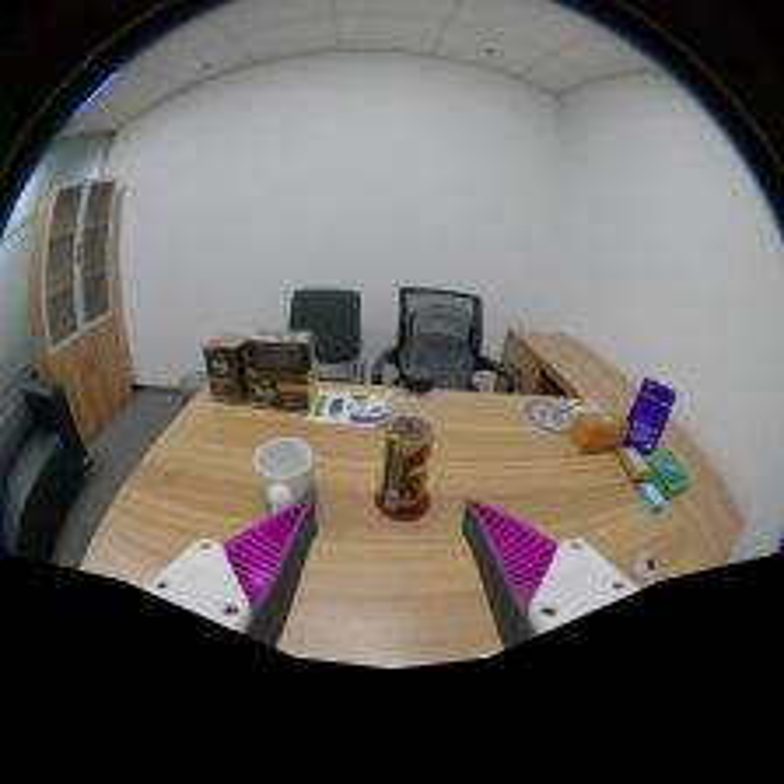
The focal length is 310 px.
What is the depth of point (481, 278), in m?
1.774
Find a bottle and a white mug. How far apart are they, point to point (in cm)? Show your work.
Bottle: pixel (411, 411), depth ≈ 36.0 cm
White mug: pixel (278, 484), depth ≈ 37.1 cm
Gap in the image plane ≈ 20.0 cm
Depth gap = 37.1 − 36.0 = 1.1 cm
Total distance = √(gap in the image plane² + depth gap²) = √(20.0² + 1.1²) = 20.0 cm
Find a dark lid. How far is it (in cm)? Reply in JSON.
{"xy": [411, 376], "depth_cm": 35.9}
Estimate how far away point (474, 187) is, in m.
1.491
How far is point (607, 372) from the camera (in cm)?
113.2
